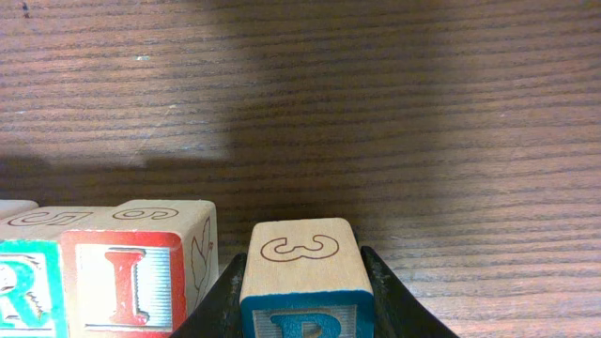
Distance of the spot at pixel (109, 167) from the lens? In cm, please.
10.1 cm
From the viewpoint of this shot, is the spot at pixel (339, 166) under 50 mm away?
No
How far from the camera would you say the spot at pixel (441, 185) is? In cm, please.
10.2 cm
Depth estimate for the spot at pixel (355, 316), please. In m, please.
0.069 m
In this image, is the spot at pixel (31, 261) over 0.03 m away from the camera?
Yes
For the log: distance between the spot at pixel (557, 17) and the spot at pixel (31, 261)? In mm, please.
164 mm
